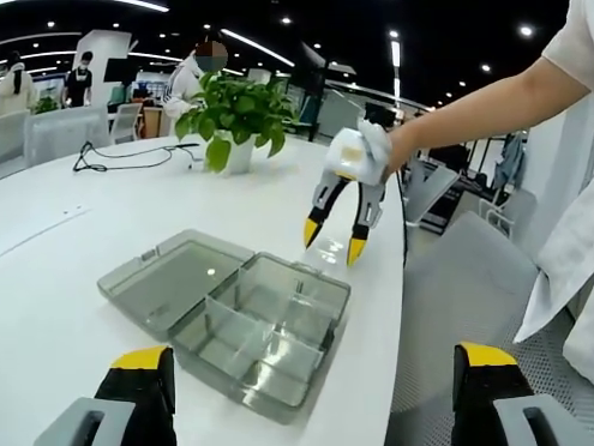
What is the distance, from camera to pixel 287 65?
4563 mm

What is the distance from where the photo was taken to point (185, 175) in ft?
2.108

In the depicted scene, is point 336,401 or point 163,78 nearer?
point 336,401

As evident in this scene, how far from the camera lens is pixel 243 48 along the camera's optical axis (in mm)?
4280

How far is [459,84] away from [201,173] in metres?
5.298

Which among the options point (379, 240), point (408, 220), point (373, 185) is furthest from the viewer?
point (408, 220)

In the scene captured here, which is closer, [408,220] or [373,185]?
[373,185]

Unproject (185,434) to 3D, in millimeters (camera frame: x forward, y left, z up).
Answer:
(126, 88, -157)

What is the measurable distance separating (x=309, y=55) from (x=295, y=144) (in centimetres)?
82.5

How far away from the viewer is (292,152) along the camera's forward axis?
4.111 ft

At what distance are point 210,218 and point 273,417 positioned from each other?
1.182 ft

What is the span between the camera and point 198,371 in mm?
168

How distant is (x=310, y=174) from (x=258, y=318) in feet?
2.321

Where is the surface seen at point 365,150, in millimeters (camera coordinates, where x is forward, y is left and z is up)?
(283, -80, 87)

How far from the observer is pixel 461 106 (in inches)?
11.27

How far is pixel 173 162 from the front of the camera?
2.428 feet

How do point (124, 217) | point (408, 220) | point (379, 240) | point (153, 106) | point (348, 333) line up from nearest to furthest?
point (348, 333), point (124, 217), point (379, 240), point (408, 220), point (153, 106)

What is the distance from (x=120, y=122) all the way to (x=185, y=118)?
2.296 meters

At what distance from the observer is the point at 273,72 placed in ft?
15.263

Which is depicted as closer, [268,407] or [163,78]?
[268,407]

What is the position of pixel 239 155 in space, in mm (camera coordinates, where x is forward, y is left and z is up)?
(696, 166, 195)

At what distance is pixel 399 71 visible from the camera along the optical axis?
415.3cm

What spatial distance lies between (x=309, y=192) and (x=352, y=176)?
0.415m
